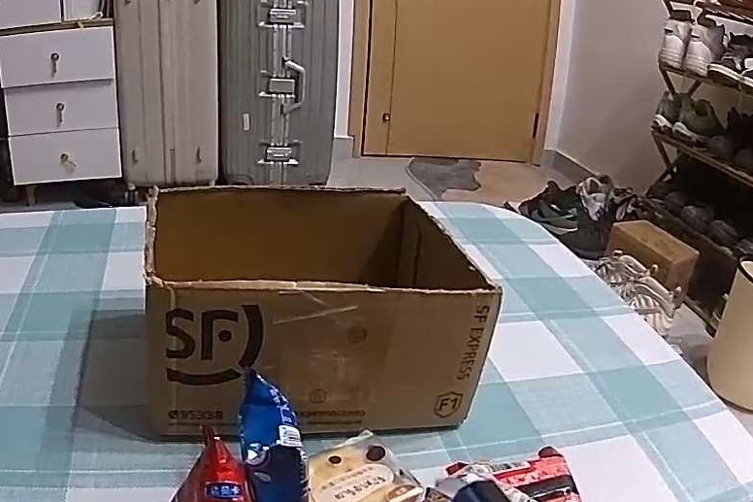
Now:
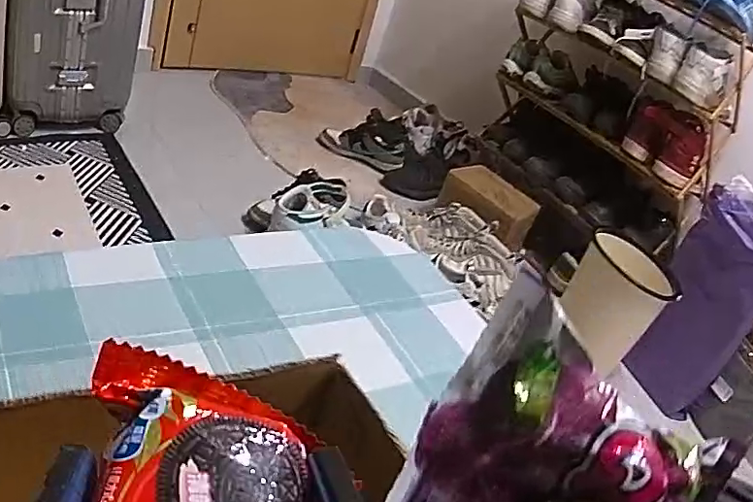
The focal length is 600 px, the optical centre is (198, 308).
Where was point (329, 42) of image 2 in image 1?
[513, 127]
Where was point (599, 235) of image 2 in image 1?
[744, 262]
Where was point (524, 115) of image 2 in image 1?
[684, 171]
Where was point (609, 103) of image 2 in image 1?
[748, 139]
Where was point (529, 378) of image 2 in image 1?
moved
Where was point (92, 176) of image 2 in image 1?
hidden
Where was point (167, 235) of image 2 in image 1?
hidden
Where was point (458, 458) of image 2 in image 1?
moved
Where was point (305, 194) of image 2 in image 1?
hidden
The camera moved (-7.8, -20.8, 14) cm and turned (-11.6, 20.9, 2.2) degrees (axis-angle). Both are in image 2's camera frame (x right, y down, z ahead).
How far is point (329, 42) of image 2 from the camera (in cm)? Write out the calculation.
In image 1: (513, 127)
Lens distortion: too large to triangulate
Estimated depth ≈ 227.7 cm
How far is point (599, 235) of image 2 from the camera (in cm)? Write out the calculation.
In image 1: (744, 262)
Lens distortion: too large to triangulate
Estimated depth ≈ 115.1 cm
